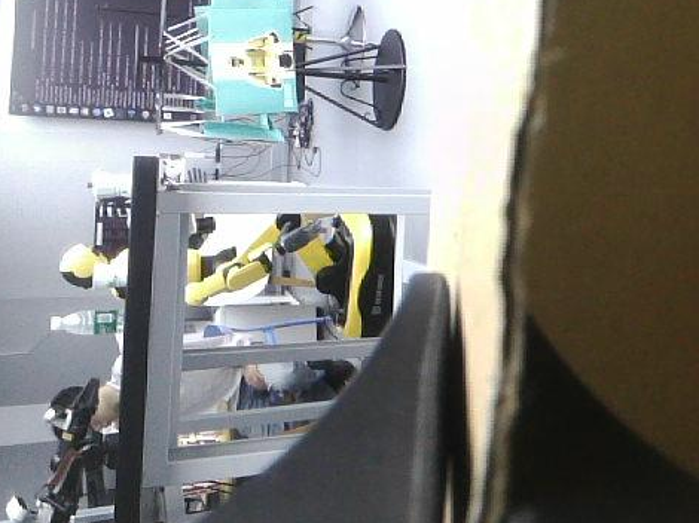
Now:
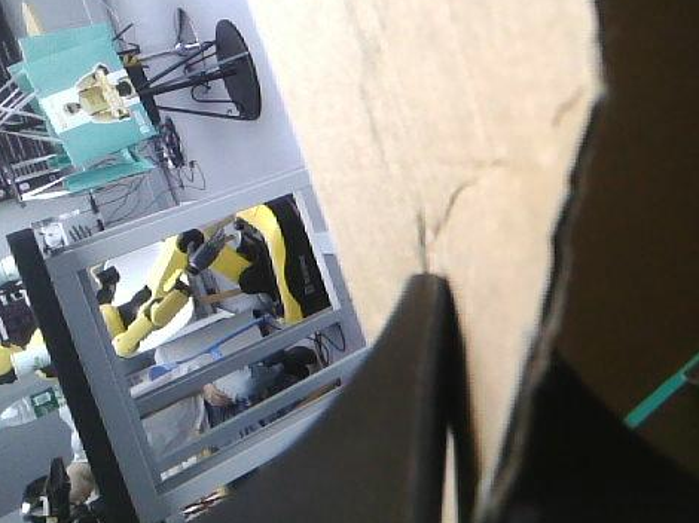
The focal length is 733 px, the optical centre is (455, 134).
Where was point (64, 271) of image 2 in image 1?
[170, 207]
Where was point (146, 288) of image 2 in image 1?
[233, 250]
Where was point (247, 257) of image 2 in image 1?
[332, 256]
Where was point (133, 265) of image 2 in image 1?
[230, 224]
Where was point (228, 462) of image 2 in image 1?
[240, 457]
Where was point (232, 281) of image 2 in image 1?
[310, 272]
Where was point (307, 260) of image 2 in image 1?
[384, 281]
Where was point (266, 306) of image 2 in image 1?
[331, 309]
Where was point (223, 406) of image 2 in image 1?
[257, 389]
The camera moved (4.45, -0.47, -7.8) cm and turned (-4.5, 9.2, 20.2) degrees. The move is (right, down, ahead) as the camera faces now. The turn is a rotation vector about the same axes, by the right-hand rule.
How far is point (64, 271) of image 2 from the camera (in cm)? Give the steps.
In image 1: (170, 207)
Lens distortion: small
Without the rotation = (170, 207) rotated by (4.5, -9.2, -20.2) degrees = (67, 275)
Disparity in y = 275 - 271 = 4 px, too small to triangulate
Depth by eye ≈ 156.6 cm
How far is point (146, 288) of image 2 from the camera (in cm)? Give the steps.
In image 1: (233, 250)
Lens distortion: small
Without the rotation = (233, 250) rotated by (4.5, -9.2, -20.2) degrees = (151, 291)
Disparity in x = 151 - 146 = 5 px, too small to triangulate
Depth by eye ≈ 325.5 cm
